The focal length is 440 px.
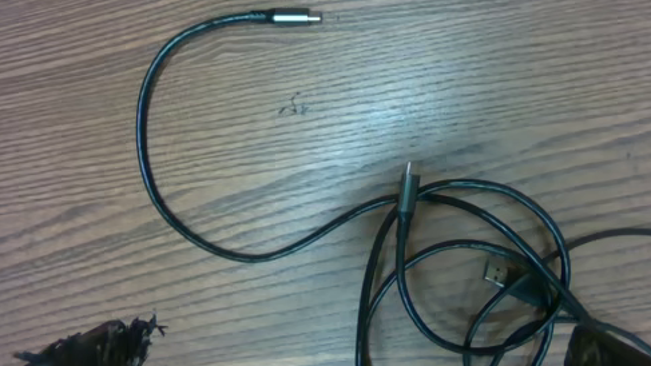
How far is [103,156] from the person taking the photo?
0.301m

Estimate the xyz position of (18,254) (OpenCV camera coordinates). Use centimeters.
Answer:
(-21.4, 5.0, 31.7)

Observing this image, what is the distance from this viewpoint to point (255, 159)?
0.282 m

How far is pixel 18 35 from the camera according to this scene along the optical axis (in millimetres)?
307

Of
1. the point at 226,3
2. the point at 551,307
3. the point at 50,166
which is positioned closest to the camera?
the point at 551,307

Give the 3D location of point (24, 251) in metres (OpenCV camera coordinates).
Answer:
(-0.209, 0.048, 0.316)

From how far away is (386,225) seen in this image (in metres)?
0.264

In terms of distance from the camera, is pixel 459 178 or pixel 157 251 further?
pixel 157 251

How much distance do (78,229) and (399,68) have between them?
9.47 inches

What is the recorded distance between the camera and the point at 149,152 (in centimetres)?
29.5

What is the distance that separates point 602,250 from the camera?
0.247 meters

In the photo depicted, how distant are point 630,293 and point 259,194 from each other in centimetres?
23.6

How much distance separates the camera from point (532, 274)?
25.0 centimetres

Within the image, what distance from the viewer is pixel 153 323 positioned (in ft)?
0.991

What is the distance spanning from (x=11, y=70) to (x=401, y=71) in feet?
0.866

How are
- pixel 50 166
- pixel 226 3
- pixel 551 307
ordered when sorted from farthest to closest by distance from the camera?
pixel 50 166 → pixel 226 3 → pixel 551 307

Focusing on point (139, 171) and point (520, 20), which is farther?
point (139, 171)

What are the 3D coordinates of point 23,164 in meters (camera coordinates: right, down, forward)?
(-0.207, -0.012, 0.312)

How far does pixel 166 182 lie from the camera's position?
0.965ft

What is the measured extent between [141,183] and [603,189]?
29.2cm

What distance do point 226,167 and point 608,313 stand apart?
10.00 inches

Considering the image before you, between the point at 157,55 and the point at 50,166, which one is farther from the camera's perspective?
the point at 50,166

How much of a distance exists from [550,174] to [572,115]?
3.7cm
